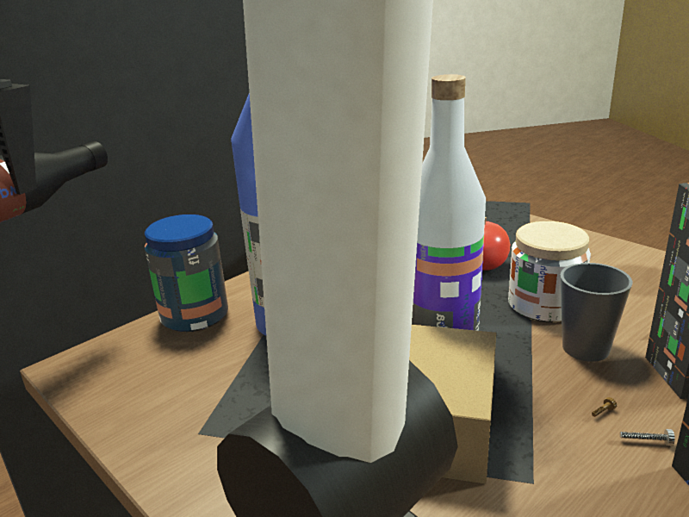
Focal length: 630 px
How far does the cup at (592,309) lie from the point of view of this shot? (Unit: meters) Around 0.638 m
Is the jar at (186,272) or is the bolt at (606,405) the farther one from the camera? The jar
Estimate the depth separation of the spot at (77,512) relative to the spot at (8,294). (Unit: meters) Around 0.208 m
